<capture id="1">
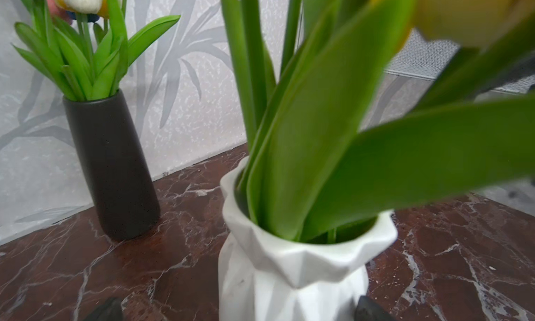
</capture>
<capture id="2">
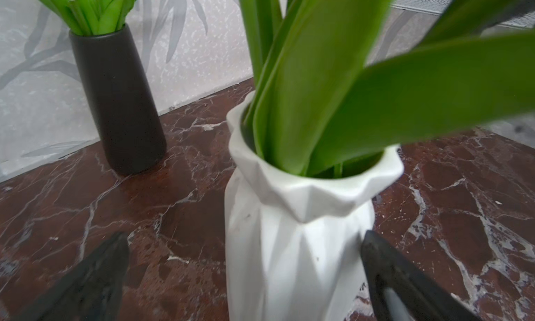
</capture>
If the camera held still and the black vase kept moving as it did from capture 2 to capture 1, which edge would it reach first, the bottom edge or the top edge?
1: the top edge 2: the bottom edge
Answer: 2
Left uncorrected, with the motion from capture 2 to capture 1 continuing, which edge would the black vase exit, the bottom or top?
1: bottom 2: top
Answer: 1
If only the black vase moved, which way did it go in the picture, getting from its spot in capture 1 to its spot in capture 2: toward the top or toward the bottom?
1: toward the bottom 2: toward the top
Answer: 2
